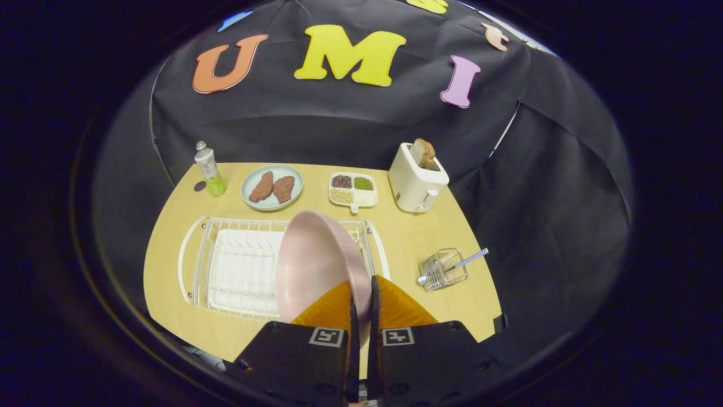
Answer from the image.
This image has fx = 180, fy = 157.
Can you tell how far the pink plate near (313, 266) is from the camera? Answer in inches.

8.5 inches

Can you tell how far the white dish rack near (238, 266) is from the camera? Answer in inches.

13.0 inches

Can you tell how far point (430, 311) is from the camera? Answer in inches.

14.6 inches

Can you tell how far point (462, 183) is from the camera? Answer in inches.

40.0 inches

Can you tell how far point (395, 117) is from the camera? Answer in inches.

24.7 inches

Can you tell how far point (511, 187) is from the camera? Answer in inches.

27.8 inches

